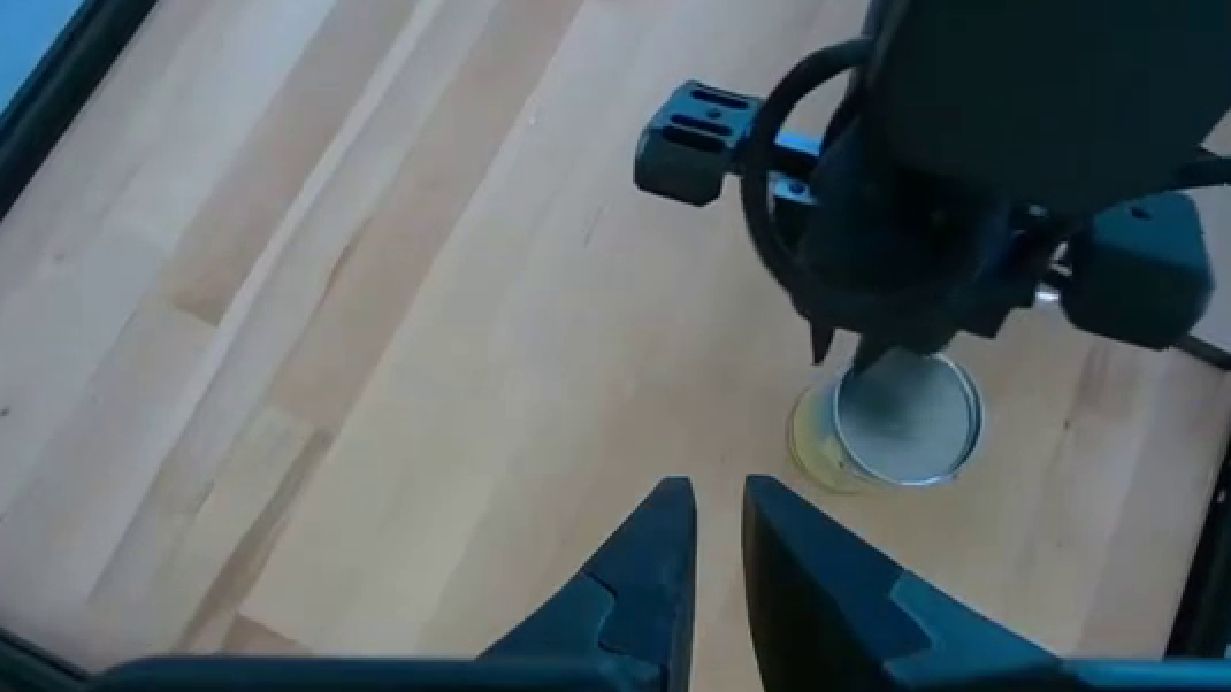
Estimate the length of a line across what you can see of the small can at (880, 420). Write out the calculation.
Physical span ≈ 9.7 cm
Edge pixels: (790, 429), (983, 411)
Apparent span = sqrt((983 - 790)^2 + (429 - 411)^2) = 194 px
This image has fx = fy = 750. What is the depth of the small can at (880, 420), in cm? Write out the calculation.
Distance from the camera = focal length * physical span / apparent span = 750 * 9.7 / 194 = 37.5 cm
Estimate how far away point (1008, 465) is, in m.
0.43
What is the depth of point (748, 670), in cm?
40.3
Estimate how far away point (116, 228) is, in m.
0.44
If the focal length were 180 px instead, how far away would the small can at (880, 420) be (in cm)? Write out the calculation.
Distance from the camera = focal length * physical span / apparent span = 180 * 9.7 / 194 = 9.0 cm
